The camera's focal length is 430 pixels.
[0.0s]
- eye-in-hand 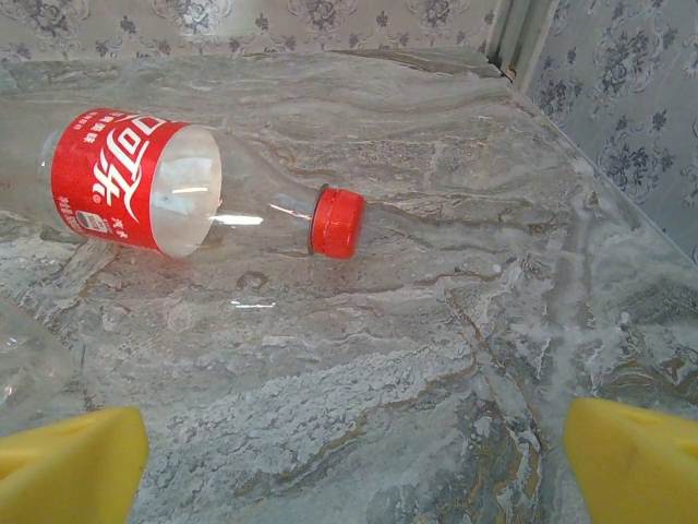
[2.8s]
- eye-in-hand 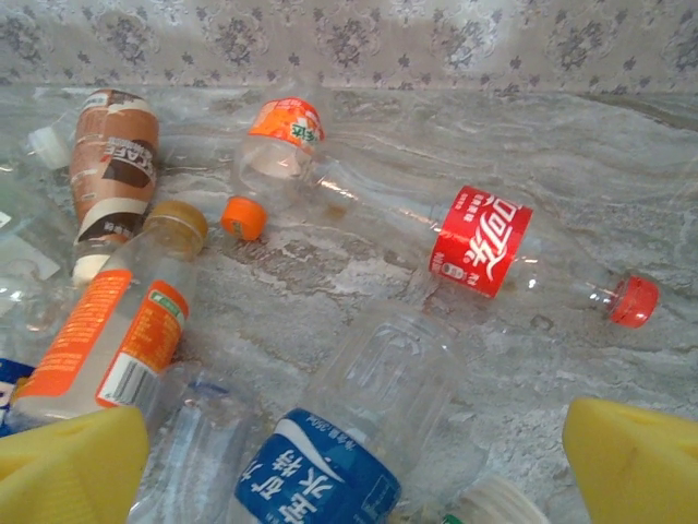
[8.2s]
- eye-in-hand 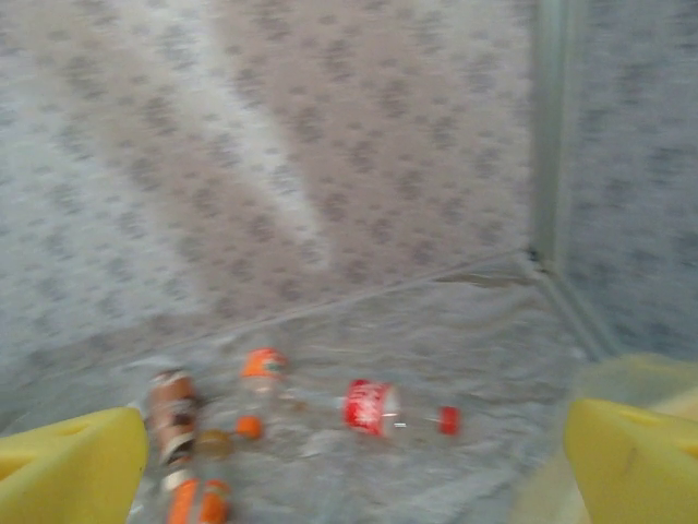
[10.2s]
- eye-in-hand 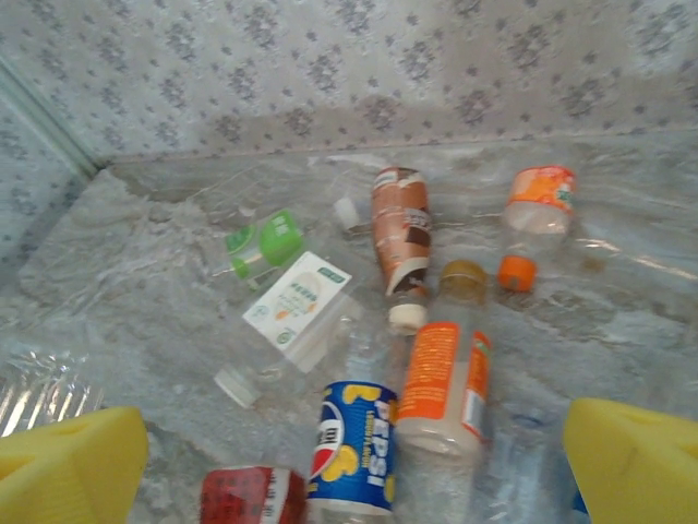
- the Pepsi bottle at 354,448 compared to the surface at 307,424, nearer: The Pepsi bottle at 354,448
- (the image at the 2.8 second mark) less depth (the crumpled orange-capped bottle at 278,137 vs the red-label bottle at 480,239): The red-label bottle
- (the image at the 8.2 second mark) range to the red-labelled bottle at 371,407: 484 mm
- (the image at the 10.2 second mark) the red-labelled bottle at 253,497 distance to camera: 269 mm
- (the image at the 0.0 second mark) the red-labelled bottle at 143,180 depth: 168 mm
